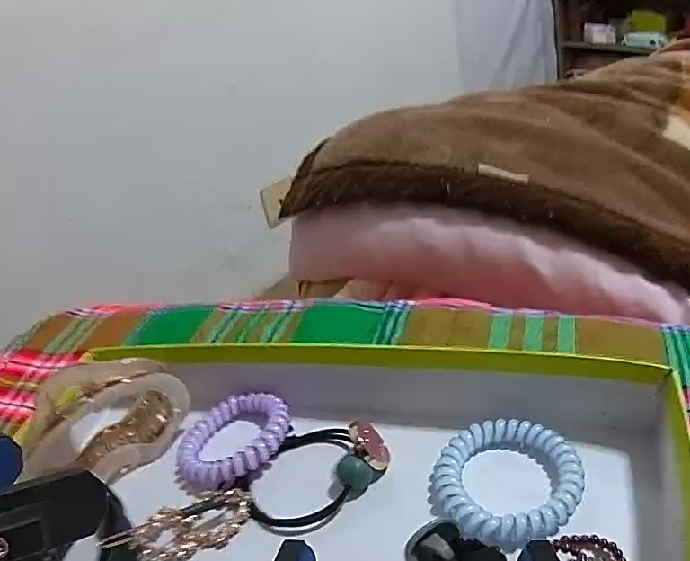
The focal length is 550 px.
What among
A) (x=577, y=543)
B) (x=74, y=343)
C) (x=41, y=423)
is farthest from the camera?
(x=74, y=343)

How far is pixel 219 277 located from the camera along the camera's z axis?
1.163 m

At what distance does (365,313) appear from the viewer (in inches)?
11.45

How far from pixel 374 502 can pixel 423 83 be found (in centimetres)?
148.5

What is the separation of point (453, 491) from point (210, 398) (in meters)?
0.131

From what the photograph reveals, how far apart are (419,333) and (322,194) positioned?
247mm

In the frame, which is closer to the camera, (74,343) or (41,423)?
(41,423)

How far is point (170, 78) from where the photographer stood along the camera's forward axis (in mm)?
989

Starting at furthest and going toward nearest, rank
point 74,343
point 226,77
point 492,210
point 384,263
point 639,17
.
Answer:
point 639,17
point 226,77
point 384,263
point 492,210
point 74,343

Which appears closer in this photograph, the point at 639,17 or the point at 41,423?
the point at 41,423

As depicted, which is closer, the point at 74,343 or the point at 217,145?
the point at 74,343

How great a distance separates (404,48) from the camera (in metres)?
1.427

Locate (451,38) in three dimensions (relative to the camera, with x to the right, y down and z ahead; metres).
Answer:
(0.292, -0.753, 1.555)

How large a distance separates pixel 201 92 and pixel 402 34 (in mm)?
632

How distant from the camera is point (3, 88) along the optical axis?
75.9cm

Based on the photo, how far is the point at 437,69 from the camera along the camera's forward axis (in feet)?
5.043

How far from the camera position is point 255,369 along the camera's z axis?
0.240m

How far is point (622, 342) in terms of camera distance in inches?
9.04

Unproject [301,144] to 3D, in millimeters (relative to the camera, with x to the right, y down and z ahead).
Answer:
(-104, -317, 1255)

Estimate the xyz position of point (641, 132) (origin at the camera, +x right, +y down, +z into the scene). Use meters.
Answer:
(0.286, -0.165, 0.488)

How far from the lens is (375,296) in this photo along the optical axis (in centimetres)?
46.5

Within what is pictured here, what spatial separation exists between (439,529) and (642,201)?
1.145 feet

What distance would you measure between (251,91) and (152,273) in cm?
43.0
